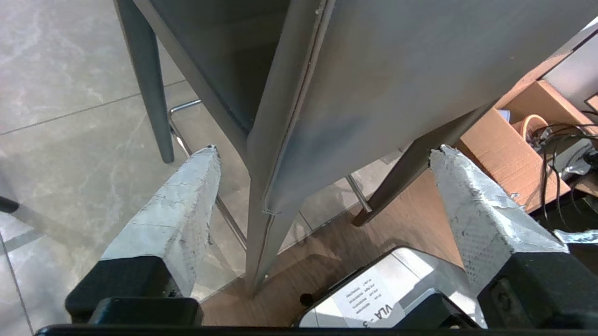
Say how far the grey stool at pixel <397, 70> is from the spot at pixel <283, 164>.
8.5 cm
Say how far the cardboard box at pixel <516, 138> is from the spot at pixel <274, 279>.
76.6 cm
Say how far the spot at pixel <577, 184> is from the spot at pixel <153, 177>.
112.5 cm
